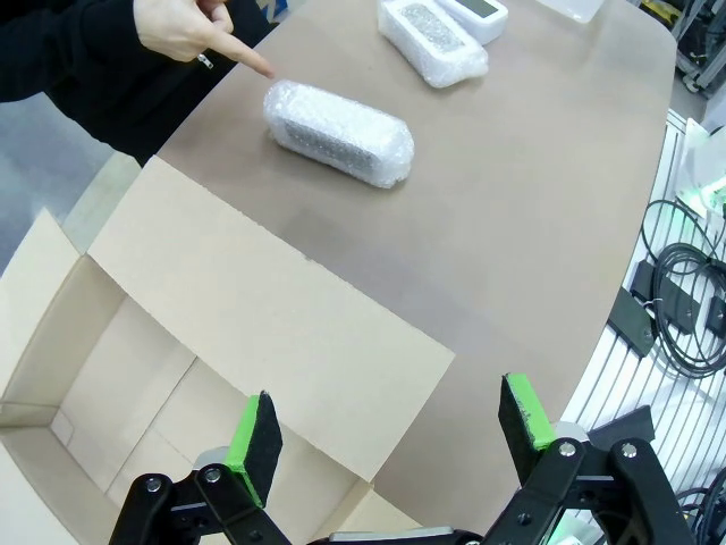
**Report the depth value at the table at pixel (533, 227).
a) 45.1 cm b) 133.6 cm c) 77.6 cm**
a)

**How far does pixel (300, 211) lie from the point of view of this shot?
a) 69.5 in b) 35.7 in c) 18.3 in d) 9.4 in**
c)

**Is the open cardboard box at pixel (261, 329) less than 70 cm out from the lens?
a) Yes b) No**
a)

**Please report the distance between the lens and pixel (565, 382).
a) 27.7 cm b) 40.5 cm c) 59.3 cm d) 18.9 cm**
b)

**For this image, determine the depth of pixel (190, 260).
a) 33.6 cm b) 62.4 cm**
a)

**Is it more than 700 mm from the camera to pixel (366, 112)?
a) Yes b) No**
b)

